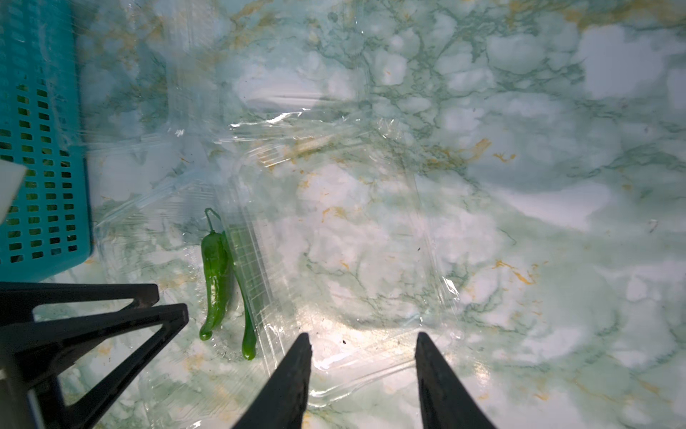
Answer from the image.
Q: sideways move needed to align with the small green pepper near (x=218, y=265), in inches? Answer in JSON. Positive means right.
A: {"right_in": -4.9}
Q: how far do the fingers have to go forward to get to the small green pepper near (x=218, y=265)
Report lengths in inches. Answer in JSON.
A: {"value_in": 4.3}
